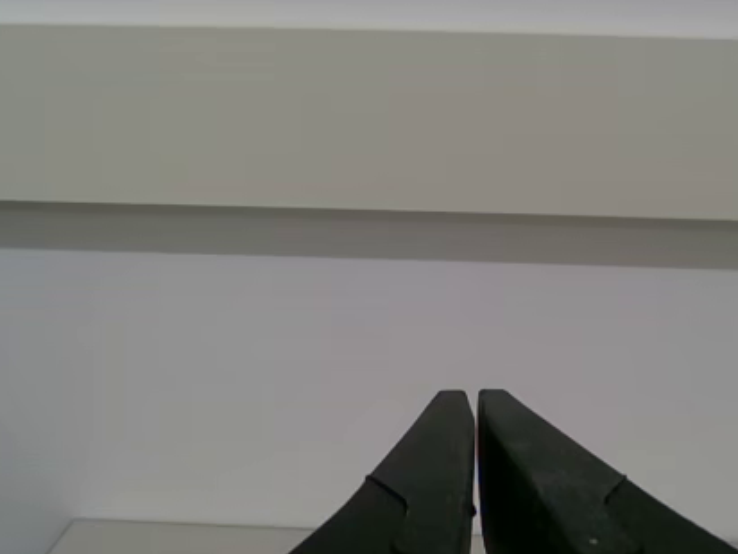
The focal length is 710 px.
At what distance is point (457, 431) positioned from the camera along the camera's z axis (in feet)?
0.288

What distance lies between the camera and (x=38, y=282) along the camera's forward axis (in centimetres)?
55.1

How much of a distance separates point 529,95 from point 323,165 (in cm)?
13.8

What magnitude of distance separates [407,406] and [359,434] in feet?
0.157

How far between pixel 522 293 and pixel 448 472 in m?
0.474

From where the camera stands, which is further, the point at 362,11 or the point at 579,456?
the point at 362,11

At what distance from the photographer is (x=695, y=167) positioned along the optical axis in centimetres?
45.1

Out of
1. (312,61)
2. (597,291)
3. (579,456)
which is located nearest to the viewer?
(579,456)

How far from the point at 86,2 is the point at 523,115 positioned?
0.287m

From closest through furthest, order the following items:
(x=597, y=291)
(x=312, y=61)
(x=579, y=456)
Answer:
(x=579, y=456)
(x=312, y=61)
(x=597, y=291)

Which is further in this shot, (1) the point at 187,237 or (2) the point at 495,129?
(1) the point at 187,237

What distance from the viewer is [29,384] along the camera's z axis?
579 millimetres

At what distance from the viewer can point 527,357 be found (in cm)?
55.2

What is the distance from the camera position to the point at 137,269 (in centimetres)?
54.4

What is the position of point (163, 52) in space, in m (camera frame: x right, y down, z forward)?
(-0.126, -0.137, 0.444)

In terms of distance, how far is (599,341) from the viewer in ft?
1.785

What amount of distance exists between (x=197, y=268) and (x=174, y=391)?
0.109m

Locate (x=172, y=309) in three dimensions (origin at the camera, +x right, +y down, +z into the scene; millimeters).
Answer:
(-151, 25, 553)

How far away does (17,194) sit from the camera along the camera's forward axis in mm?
484

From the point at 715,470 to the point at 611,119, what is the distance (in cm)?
32.6

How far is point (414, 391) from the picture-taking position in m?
0.566

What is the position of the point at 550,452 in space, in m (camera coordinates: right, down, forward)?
(0.021, 0.020, 0.080)

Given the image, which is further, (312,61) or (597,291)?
(597,291)
